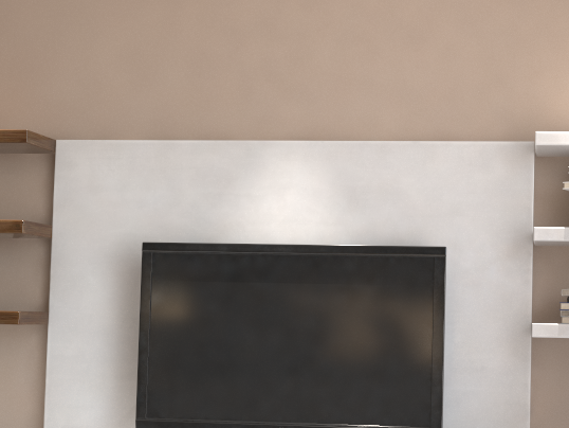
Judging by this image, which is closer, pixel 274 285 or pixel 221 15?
pixel 274 285

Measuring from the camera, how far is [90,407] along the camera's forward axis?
3632 mm

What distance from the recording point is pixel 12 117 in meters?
3.89

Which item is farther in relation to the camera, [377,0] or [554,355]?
[377,0]

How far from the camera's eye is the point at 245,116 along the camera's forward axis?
363 cm

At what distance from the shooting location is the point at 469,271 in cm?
329

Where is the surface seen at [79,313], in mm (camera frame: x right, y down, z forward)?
(-754, 376, 3684)

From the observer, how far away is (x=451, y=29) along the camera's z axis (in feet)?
11.3

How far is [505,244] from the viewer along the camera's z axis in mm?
3261

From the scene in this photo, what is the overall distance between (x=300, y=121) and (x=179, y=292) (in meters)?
0.78

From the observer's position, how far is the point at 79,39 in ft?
12.6

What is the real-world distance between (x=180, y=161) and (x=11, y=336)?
3.09 feet

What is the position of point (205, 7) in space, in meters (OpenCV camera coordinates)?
(-0.29, -0.78, 3.72)

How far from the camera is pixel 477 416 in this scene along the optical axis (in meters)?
3.22

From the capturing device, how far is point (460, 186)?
3330 mm

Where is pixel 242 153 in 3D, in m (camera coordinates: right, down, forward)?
(-0.15, -0.22, 3.57)

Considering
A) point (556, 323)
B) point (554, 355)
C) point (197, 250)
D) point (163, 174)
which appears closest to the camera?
point (556, 323)

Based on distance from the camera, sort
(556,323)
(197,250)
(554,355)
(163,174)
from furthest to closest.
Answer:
(163,174) > (197,250) > (554,355) > (556,323)

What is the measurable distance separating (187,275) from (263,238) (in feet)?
1.01

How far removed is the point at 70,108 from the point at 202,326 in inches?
41.2

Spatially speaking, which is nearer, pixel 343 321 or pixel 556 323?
pixel 556 323

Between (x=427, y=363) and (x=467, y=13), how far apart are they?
1305 mm

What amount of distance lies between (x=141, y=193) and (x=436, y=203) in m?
1.12
